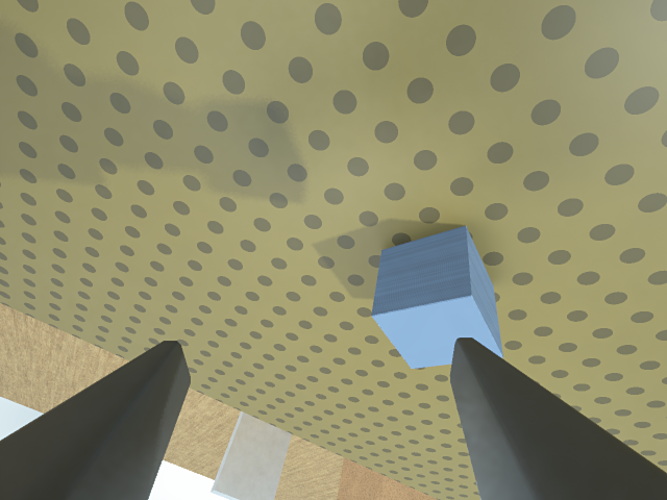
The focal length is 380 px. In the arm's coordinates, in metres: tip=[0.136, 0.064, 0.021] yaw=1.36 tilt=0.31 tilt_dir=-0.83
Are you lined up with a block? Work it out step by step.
Block: pixel (436, 298)
Going straight down, the gripper lands at: (360, 194)
Offset right in the picture ≈ 0.038 m
Offset up in the picture ≈ -0.019 m
Picture right, in the arm's axes = (cos(yaw), sin(yaw)) = (cos(1.36), sin(1.36)) = (0.209, 0.978)
Picture up, in the arm's axes = (-sin(yaw), cos(yaw)) = (-0.978, 0.209)
Move = offset right * picture right + offset up * picture up = 0.038 * (0.209, 0.978) + (-0.019) * (-0.978, 0.209) = (0.027, 0.033) m
Goal = tip + move = (0.136, 0.064) + (0.027, 0.033) = (0.163, 0.097) m
Distance to move = sqrt(0.027^2 + 0.033^2) = 0.043 m
Lined up (within 0.02 m)? 0.043 >= 0.02, so no
